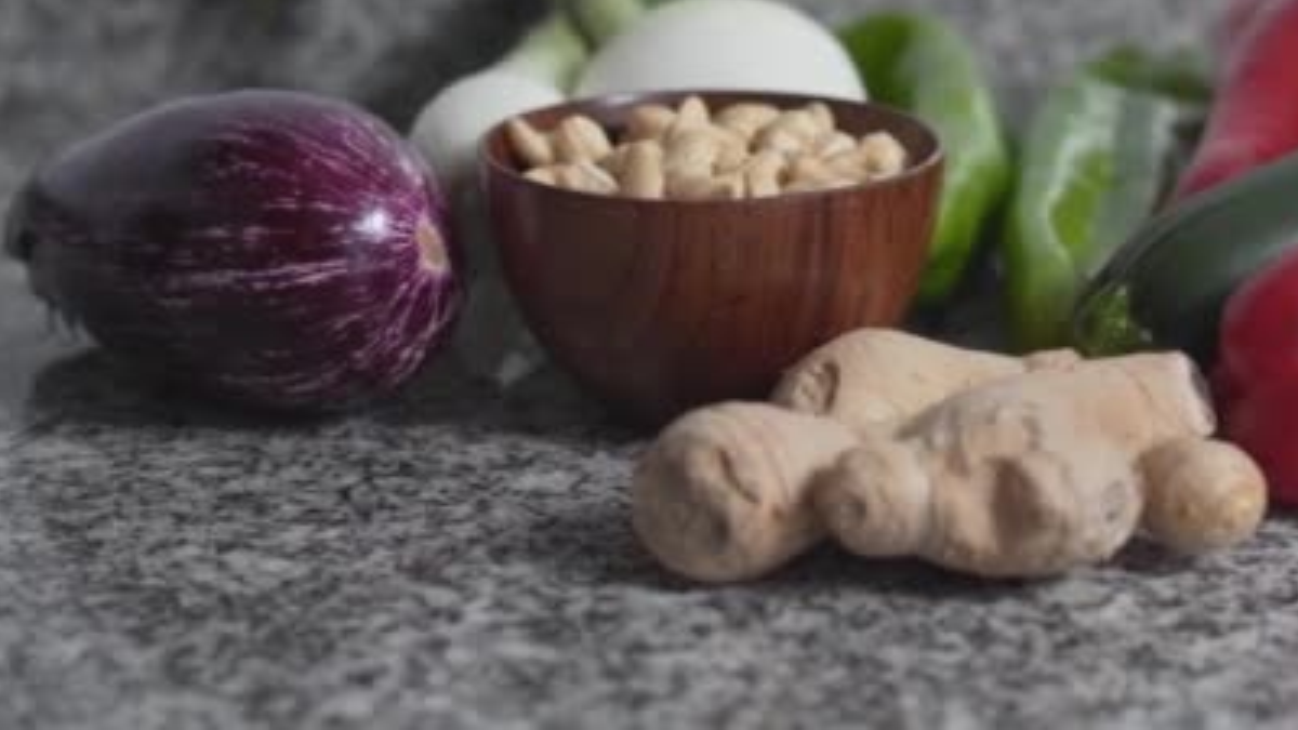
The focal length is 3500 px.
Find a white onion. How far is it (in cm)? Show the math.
Location: (722, 50)
Edges: (588, 63), (845, 53)
Size in pixels = √((845 - 588)² + (63 - 53)²) = 257 px
Physical size ≈ 7.5 cm
Distance = focal length × physical size / size in pixels = 3500 × 7.5 / 257 = 102.1 cm
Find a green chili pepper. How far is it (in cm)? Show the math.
Location: (1091, 180)
Edges: (1014, 342), (1156, 60)
Size in pixels = √((1156 - 1014)² + (342 - 60)²) = 316 px
Physical size ≈ 9.4 cm
Distance = focal length × physical size / size in pixels = 3500 × 9.4 / 316 = 104.1 cm
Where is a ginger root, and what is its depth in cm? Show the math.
Location: (945, 462)
Edges: (640, 475), (1244, 455)
Size in pixels = √((1244 - 640)² + (475 - 455)²) = 604 px
Physical size ≈ 13.6 cm
Distance = focal length × physical size / size in pixels = 3500 × 13.6 / 604 = 78.8 cm
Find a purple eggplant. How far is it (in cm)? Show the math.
Location: (248, 248)
Edges: (11, 212), (459, 280)
Size in pixels = √((459 - 11)² + (280 - 212)²) = 453 px
Physical size ≈ 11.3 cm
Distance = focal length × physical size / size in pixels = 3500 × 11.3 / 453 = 87.3 cm
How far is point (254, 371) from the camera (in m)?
0.870
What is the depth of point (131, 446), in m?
0.876
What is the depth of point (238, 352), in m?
0.867
